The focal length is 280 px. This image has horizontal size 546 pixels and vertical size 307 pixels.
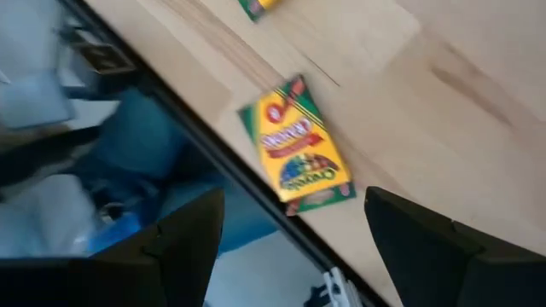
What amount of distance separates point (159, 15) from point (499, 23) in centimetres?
28.2

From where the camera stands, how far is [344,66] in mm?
216

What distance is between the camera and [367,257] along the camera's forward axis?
0.851 ft

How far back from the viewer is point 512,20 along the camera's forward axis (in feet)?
0.54

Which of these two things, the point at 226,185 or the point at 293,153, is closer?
the point at 293,153

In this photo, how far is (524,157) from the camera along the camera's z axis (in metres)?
0.18

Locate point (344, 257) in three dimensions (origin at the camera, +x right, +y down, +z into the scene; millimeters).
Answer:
(71, 102, 271)

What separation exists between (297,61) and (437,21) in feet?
0.33

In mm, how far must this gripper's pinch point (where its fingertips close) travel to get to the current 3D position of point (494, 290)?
65

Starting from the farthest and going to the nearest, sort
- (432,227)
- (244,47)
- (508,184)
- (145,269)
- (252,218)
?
(252,218), (244,47), (508,184), (432,227), (145,269)

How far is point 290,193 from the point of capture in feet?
0.86

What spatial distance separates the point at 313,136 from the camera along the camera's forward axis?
236 millimetres

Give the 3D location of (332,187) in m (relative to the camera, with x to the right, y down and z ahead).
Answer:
(0.053, 0.031, 0.246)

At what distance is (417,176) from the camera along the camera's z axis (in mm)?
216

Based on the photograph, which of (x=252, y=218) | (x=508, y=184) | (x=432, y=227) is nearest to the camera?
(x=432, y=227)

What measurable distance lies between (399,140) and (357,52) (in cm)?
7.4

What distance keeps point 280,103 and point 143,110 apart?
17.7cm

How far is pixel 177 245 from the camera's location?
64mm

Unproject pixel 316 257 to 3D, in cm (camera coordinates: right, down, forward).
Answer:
(4.5, 10.7, 28.1)

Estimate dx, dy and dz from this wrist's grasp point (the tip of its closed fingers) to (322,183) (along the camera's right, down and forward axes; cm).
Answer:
(3.4, 0.9, 13.8)

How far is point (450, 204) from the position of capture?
21.1 centimetres

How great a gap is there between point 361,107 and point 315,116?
0.04 m

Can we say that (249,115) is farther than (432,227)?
Yes

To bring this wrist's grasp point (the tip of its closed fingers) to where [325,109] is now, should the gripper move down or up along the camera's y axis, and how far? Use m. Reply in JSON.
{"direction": "up", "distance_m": 0.054}

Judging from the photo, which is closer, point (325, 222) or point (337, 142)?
point (337, 142)

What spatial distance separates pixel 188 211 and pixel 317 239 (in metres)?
0.22

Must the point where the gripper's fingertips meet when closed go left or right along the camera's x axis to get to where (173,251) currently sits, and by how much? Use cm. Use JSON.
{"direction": "left", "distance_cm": 3.3}
